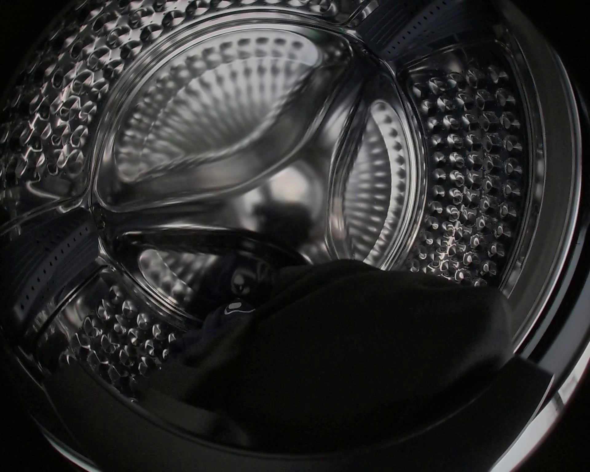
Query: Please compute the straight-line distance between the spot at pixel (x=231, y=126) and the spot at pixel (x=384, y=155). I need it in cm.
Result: 19.5 cm.
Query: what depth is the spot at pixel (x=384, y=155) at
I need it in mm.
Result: 189 mm.
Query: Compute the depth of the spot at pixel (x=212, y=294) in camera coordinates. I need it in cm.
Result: 21.8 cm.
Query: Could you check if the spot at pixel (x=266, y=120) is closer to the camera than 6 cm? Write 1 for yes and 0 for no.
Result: 0
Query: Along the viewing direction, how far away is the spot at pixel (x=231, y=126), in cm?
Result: 13.2 cm.
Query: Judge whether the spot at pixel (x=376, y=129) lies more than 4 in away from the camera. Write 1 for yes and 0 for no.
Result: 1
